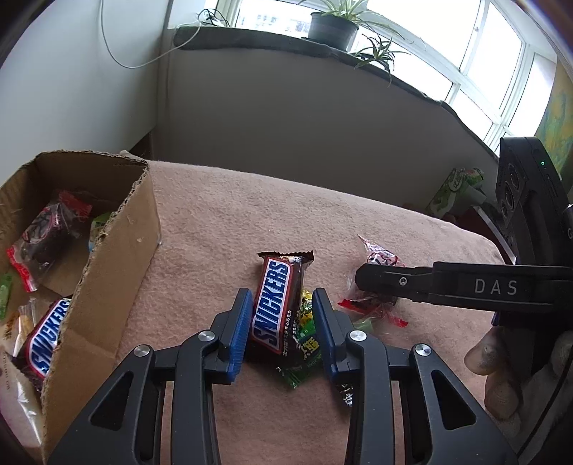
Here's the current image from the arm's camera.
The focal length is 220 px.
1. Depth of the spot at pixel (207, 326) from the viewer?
12.1 centimeters
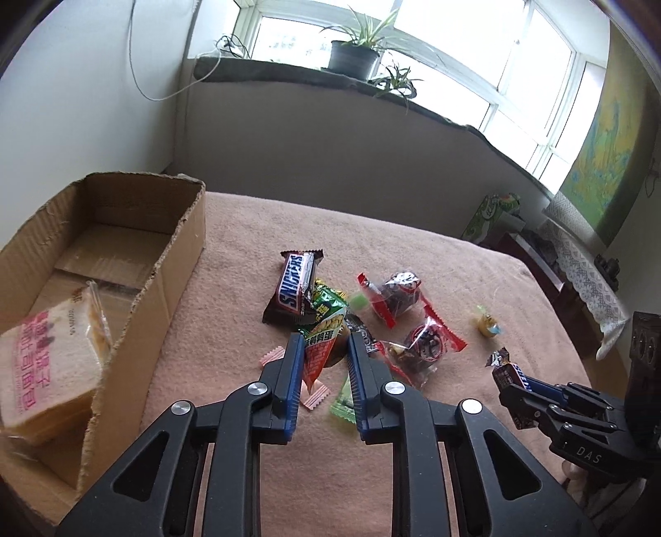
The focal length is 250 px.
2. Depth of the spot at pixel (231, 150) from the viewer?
62.9 centimeters
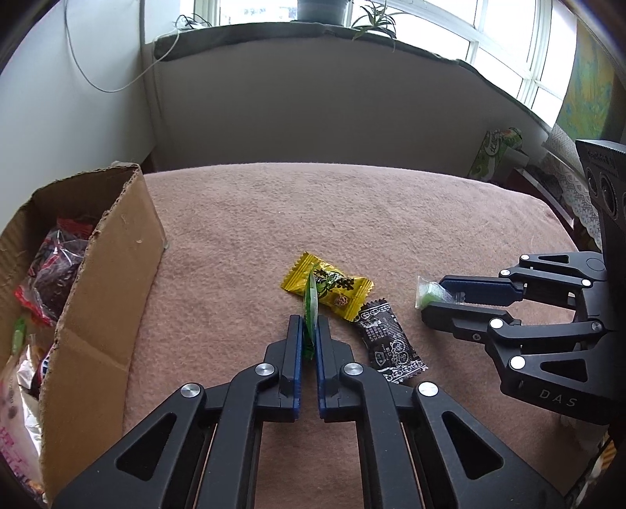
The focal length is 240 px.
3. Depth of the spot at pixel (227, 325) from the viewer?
12.3 centimeters
